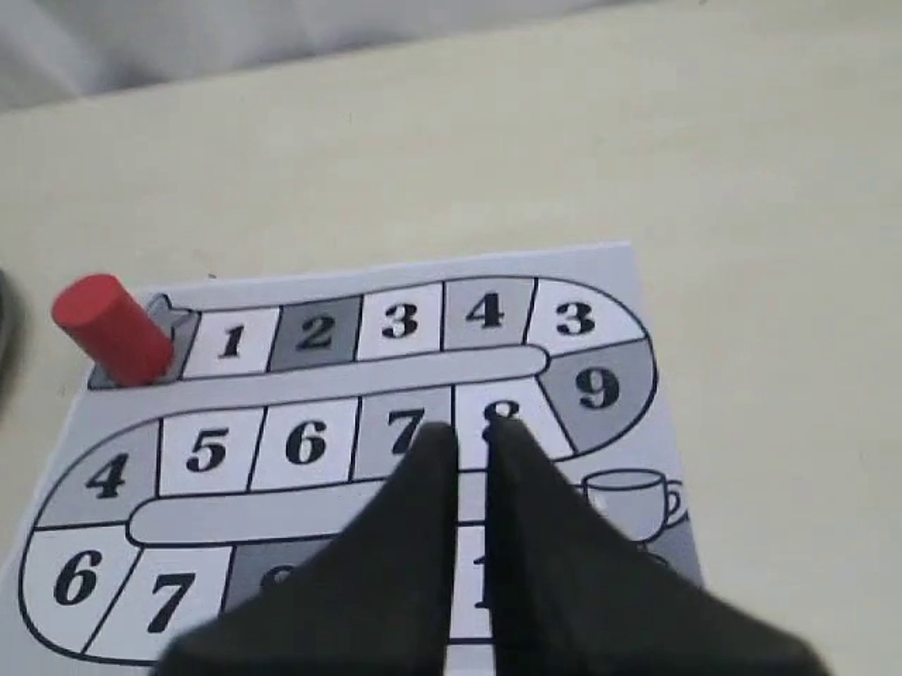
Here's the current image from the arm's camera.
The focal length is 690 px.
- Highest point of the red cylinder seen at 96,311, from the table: 5.3 centimeters.
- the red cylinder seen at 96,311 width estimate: 3.3 centimeters.
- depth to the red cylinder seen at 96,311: 32.7 centimeters.
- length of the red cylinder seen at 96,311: 6.1 centimeters.
